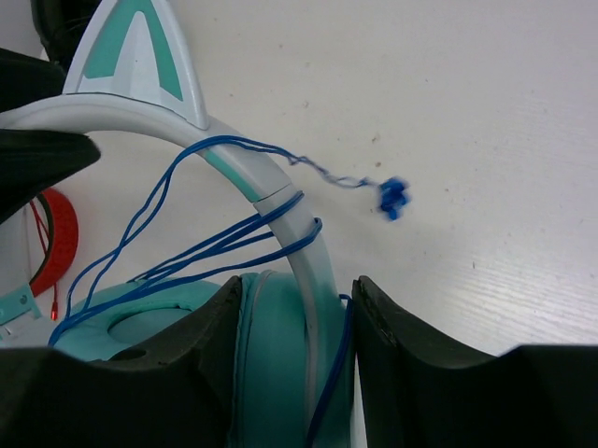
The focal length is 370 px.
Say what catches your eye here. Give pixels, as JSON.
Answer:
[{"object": "thin blue cable", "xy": [223, 243]}]

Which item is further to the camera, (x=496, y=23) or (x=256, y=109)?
(x=256, y=109)

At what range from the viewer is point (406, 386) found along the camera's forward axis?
70 mm

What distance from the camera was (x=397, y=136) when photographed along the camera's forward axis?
36.5 cm

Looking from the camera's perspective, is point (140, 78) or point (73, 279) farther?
point (73, 279)

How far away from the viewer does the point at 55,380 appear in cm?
3.8

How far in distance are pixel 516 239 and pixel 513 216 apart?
0.021 metres

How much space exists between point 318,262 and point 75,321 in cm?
10.1

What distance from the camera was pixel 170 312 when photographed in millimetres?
158

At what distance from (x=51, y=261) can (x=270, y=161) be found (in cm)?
46.5

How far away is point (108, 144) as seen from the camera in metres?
0.498

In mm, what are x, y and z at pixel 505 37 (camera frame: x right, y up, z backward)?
(189, 177, -340)

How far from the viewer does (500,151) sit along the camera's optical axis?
331 mm

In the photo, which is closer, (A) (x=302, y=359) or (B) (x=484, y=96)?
(A) (x=302, y=359)

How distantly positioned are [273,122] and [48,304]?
1.313 feet

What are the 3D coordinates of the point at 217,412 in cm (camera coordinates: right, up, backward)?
(-2.2, -4.7, -9.2)

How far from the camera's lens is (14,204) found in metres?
0.147

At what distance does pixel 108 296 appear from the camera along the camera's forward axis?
0.517 feet
